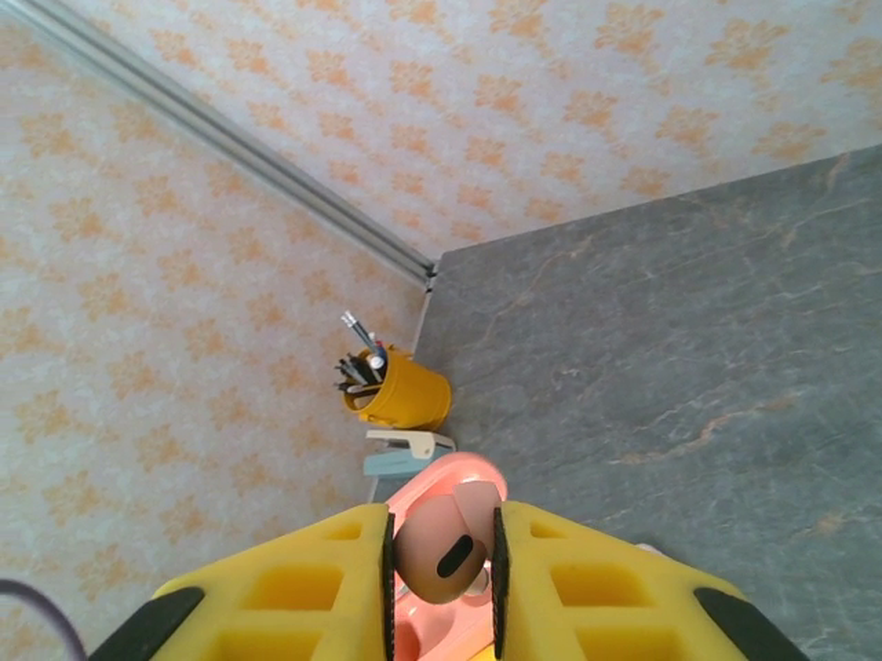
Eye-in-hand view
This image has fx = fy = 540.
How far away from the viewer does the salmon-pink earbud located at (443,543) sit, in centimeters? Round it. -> 9 centimeters
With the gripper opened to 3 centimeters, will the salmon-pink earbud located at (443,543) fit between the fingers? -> yes
